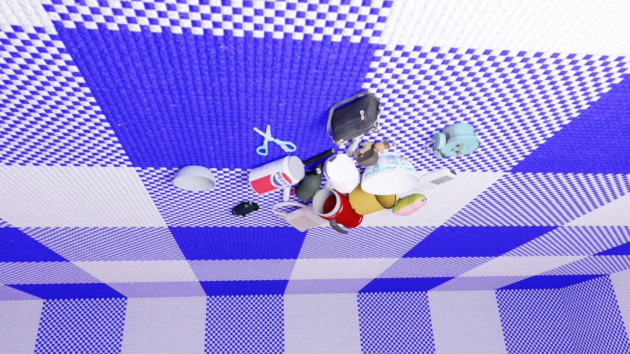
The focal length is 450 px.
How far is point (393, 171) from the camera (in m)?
1.088
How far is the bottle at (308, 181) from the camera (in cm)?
118.7
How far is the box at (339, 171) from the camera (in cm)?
110.4
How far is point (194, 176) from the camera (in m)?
1.134
